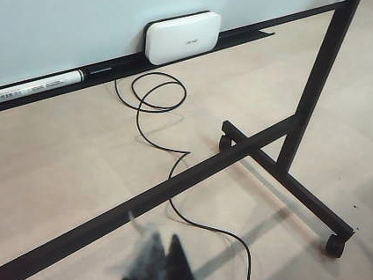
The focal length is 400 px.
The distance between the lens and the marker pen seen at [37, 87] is nineteen inches.
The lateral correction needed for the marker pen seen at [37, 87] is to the left.
